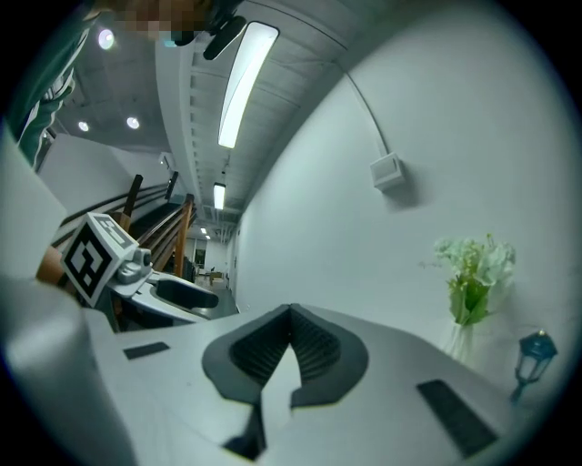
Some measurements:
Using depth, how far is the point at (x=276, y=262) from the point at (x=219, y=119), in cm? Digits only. 175.6
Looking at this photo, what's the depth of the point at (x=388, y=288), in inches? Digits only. 12.5
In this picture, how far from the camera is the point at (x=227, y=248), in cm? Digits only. 428.2
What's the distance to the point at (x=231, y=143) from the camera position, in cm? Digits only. 122.7
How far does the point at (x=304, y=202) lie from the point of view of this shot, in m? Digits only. 0.792
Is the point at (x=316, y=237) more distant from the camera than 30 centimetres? Yep.
